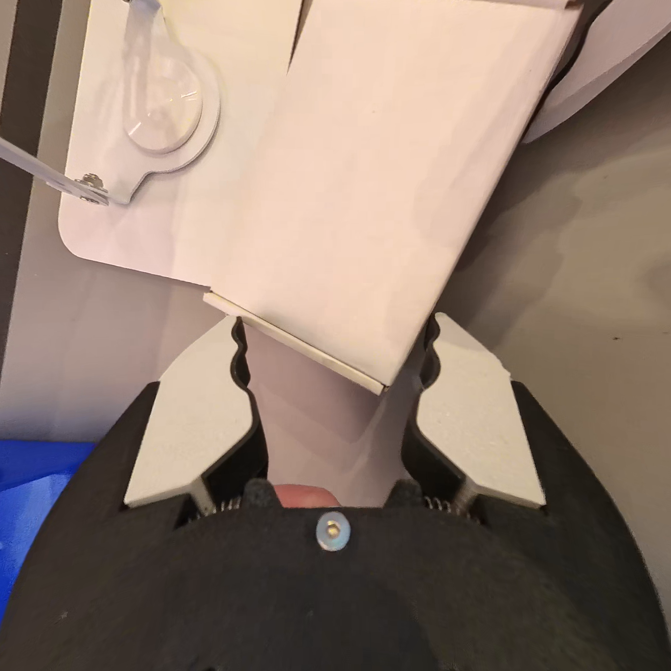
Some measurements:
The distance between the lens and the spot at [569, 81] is 12 centimetres.
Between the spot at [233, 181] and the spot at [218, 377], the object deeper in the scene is the spot at [233, 181].
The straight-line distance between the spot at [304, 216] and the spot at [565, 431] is 18 centimetres.
